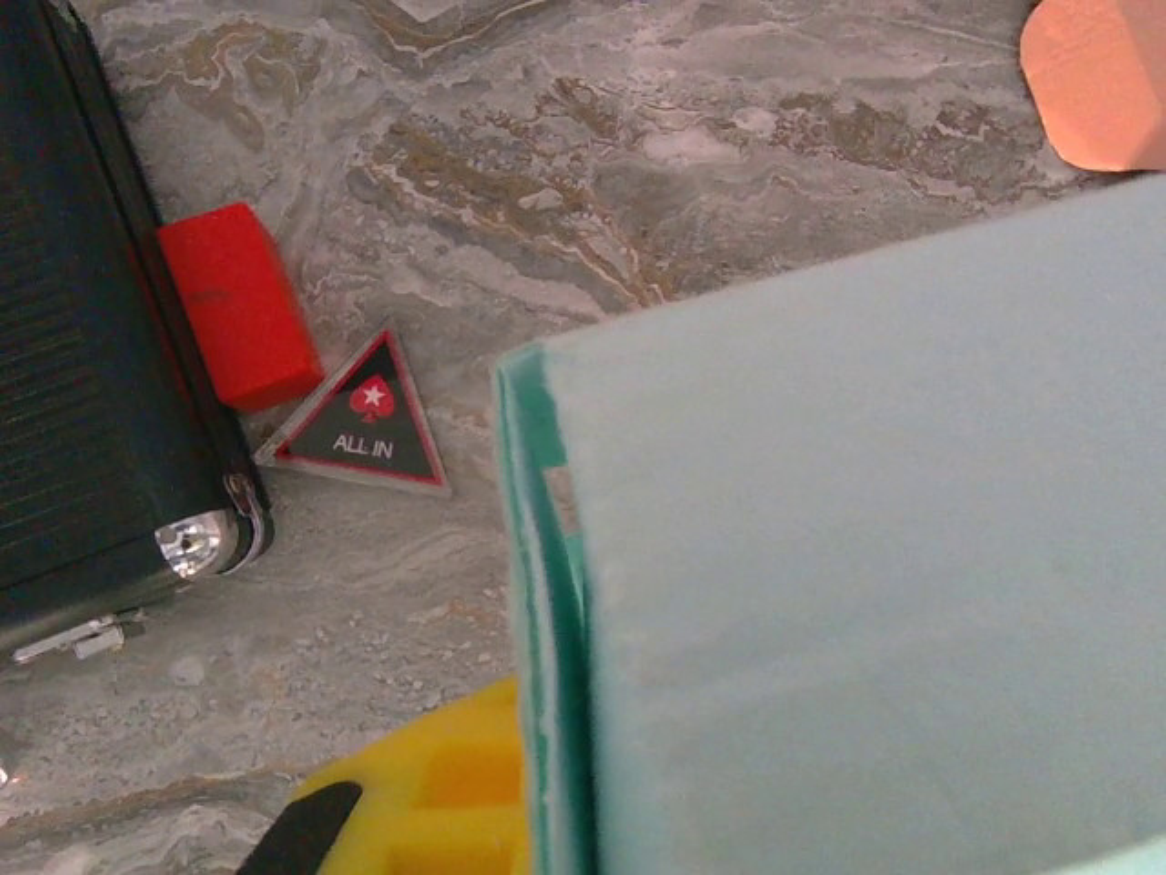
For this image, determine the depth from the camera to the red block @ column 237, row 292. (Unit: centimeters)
About 22.6 centimeters from the camera.
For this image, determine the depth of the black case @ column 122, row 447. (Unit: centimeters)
About 18.3 centimeters from the camera.
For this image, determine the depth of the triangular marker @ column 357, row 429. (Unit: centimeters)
About 24.8 centimeters from the camera.
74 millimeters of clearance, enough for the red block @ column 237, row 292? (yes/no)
Yes
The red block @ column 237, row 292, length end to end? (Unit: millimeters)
I'd guess 64 millimeters.
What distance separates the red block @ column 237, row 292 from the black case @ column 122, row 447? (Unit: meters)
Approximately 0.065 meters.
